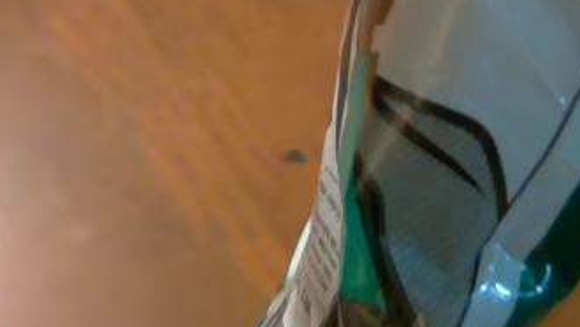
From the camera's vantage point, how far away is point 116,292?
0.38 meters

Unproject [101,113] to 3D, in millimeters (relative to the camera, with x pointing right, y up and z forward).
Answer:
(-115, 32, 373)

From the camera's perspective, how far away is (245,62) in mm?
393

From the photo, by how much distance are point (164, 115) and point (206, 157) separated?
0.04m

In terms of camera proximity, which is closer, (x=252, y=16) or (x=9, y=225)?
(x=9, y=225)

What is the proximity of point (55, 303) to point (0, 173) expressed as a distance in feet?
0.27

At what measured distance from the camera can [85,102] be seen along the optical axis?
1.214 ft

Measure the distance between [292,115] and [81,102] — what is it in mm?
133

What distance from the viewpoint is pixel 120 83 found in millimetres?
375

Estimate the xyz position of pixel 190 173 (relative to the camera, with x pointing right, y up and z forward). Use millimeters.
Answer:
(-63, -6, 387)

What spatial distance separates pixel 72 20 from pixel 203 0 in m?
0.08

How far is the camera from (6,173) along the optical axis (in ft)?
1.19

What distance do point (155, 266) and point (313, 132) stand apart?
135 mm

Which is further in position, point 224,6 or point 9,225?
point 224,6

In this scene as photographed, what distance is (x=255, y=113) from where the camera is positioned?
396mm

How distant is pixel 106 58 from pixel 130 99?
29 millimetres

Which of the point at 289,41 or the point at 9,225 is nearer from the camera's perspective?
the point at 9,225

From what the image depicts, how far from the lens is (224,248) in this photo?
39.4 centimetres

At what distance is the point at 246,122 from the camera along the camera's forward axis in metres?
0.40

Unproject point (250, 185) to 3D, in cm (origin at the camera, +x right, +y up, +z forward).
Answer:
(-2.5, -1.4, 39.7)

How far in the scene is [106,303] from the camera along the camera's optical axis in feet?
1.24
